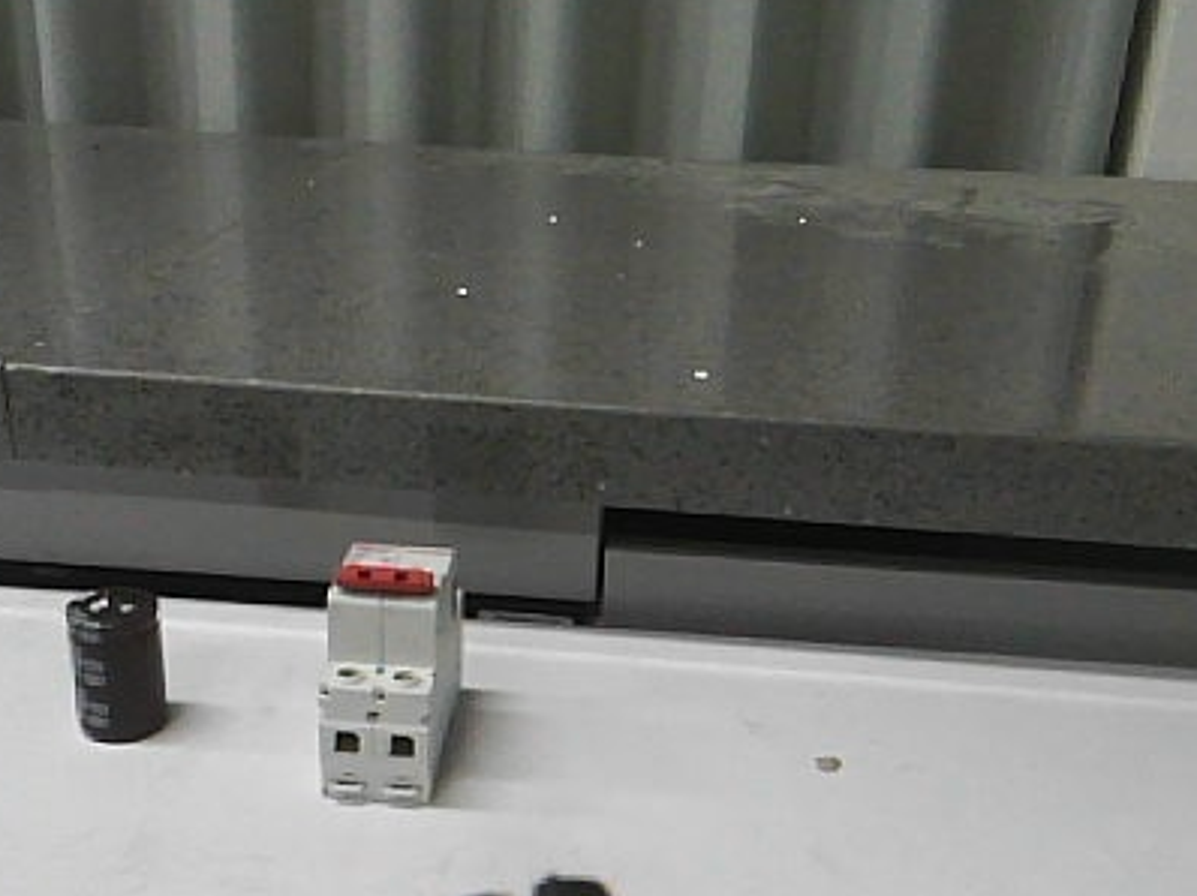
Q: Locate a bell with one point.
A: No bell in view.
